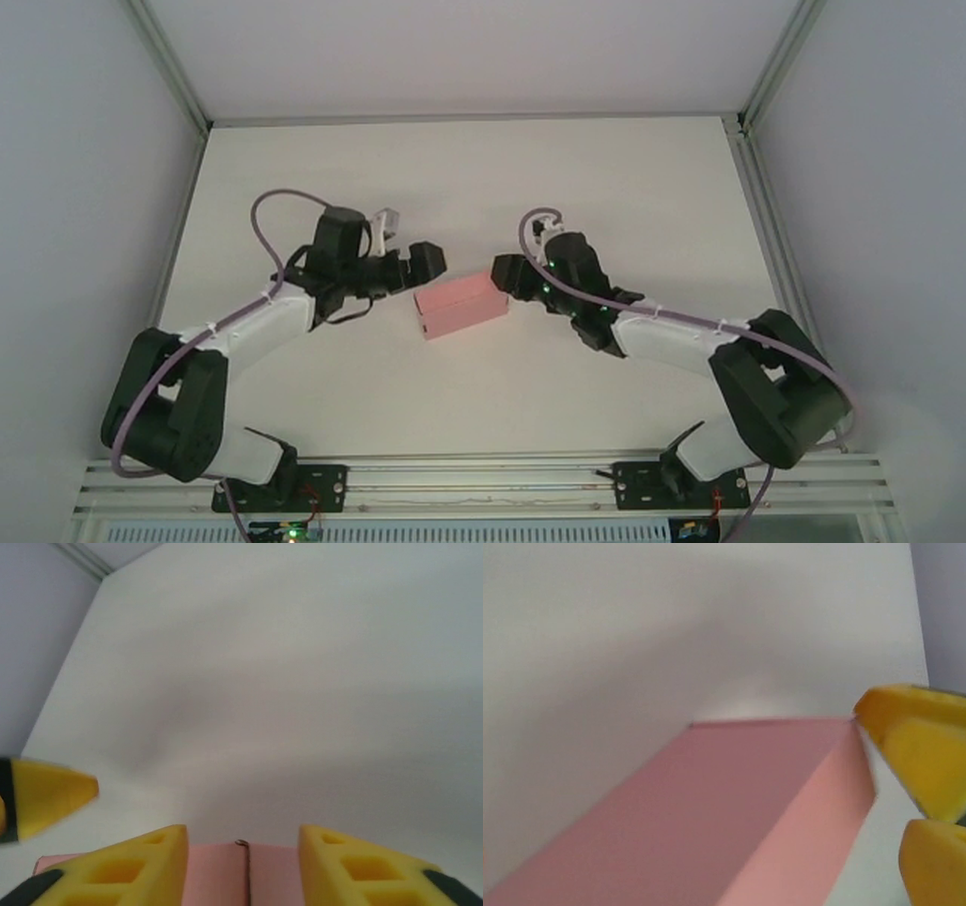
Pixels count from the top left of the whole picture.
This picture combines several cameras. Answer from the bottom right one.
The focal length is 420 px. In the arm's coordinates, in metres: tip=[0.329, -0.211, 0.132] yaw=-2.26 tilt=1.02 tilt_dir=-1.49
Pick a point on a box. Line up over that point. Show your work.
Box: pixel (704, 833)
Where the gripper would land: (485, 803)
Gap right in the image ≈ 0.047 m
Gap up in the image ≈ -0.009 m
Image right, in the arm's axes = (cos(yaw), sin(yaw)) = (cos(-2.26), sin(-2.26)) = (-0.636, -0.772)
Image up, in the arm's axes = (-sin(yaw), cos(yaw)) = (0.772, -0.636)
Move = gap right * image right + gap up * image up = 0.047 * (-0.636, -0.772) + (-0.009) * (0.772, -0.636) = (-0.037, -0.031) m
Target = tip + move = (0.329, -0.211) + (-0.037, -0.031) = (0.292, -0.242) m
Length of the move = sqrt((-0.037)^2 + (-0.031)^2) = 0.048 m
Lined up already (within 0.02 m)? 0.048 >= 0.02, so no
